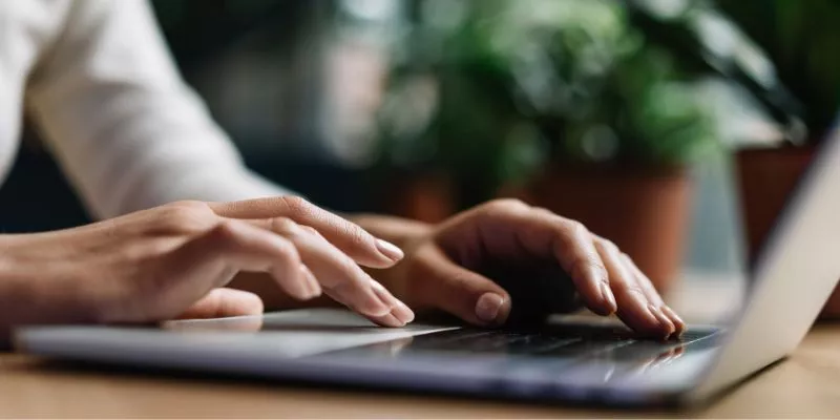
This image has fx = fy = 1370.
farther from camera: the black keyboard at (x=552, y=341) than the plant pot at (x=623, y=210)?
no

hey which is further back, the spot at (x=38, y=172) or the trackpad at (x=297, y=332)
The spot at (x=38, y=172).

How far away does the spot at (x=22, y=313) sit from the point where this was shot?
It's roughly 470 mm from the lens.

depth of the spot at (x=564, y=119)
Depth: 1134 mm.

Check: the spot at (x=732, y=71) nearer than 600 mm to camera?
no

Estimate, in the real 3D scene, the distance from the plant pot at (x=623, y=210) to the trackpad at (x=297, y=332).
617 mm

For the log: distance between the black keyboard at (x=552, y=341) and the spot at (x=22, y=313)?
~183 mm

